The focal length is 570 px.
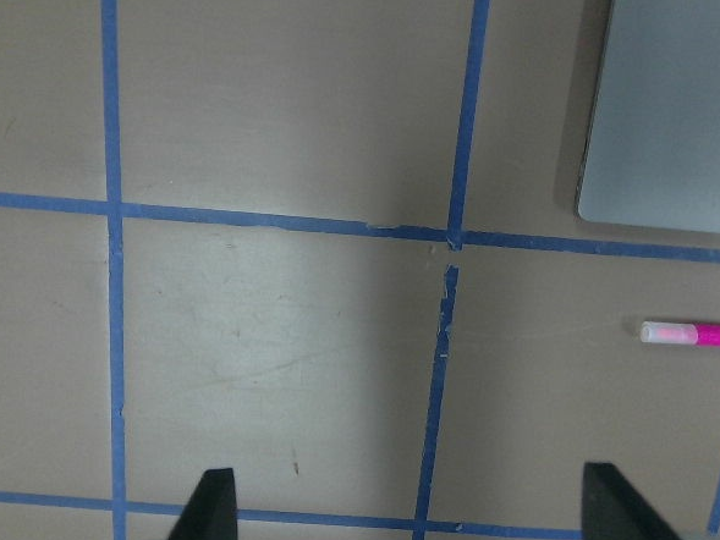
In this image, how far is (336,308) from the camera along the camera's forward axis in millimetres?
417

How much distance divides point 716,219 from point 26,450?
0.54 meters

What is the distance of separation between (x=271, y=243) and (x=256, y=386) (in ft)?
0.37

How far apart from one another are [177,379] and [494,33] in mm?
333

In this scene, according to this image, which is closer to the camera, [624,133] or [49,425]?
[624,133]

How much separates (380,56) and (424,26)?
34mm

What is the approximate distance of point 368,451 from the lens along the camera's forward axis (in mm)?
444

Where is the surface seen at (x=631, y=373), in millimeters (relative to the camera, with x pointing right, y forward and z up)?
(206, 430, -79)

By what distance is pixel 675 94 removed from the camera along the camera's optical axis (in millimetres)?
377

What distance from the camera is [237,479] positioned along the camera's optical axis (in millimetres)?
448

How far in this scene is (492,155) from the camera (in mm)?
393

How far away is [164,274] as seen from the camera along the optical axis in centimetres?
41.0

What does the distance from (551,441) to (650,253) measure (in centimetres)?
16.2

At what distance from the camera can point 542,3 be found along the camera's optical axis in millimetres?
370

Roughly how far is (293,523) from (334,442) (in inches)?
3.14

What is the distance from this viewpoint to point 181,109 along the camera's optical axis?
0.38 meters

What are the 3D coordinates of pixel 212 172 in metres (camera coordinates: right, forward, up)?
(-0.102, 0.394, 0.067)

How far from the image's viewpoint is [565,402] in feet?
1.43

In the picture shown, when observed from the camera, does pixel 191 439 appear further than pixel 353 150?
Yes

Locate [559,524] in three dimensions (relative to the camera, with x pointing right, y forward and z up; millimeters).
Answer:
(163, 460, -208)

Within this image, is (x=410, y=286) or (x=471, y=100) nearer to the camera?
(x=471, y=100)
